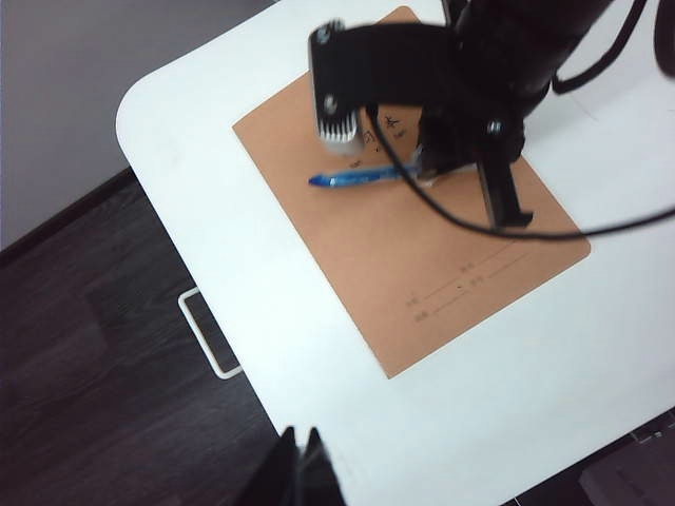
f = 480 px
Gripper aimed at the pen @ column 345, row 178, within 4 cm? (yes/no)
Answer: No.
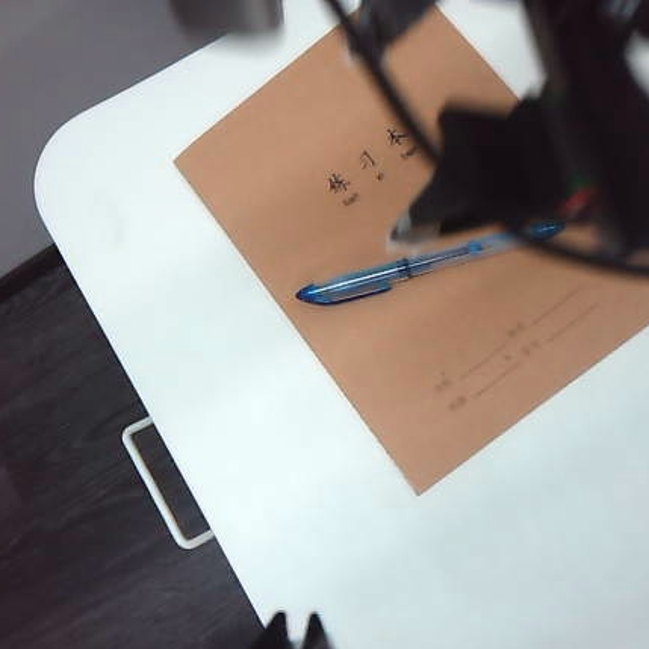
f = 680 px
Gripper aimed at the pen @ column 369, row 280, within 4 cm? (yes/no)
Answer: No.
